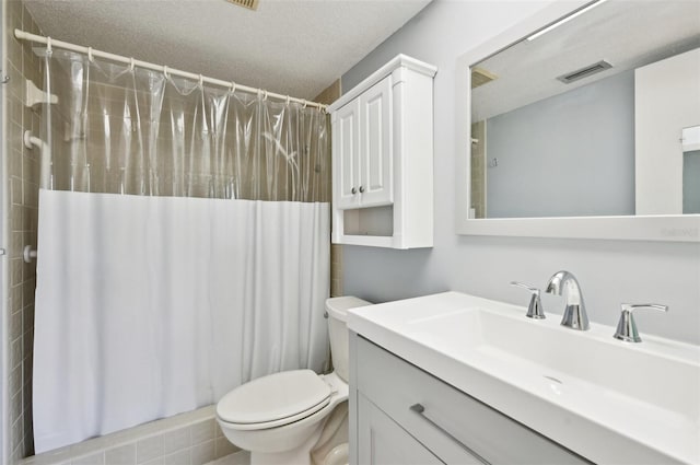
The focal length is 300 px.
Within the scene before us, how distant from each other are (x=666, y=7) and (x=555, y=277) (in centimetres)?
69

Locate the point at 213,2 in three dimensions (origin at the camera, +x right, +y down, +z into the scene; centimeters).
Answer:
(-59, -100, 132)

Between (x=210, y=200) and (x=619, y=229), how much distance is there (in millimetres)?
1667

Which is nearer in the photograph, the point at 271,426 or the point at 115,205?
the point at 271,426

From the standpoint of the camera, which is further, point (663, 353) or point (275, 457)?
point (275, 457)

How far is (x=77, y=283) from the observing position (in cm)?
135

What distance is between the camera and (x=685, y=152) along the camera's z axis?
2.26 ft

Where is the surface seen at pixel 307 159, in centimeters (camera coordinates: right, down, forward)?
(-26, -46, 192)

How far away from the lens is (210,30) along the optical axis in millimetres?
1504

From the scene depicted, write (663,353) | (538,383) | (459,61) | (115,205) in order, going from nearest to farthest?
(538,383) < (663,353) < (459,61) < (115,205)

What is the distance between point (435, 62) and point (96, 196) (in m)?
1.62

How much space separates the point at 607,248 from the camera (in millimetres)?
801

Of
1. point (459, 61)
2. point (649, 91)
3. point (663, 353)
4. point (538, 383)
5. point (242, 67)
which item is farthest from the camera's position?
point (242, 67)

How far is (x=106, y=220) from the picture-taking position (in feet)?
4.63

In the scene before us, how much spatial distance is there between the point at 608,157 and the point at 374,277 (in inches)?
44.1

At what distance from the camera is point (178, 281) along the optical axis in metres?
1.56

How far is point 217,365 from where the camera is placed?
1.65 m

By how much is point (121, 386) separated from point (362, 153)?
62.3 inches

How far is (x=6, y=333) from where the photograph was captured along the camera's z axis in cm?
116

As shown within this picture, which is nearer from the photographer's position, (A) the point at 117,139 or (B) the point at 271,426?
(B) the point at 271,426

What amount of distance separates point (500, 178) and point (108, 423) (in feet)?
6.55

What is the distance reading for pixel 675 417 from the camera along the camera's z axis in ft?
1.87

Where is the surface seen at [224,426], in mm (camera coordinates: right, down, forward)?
(-492, 760, 1196)
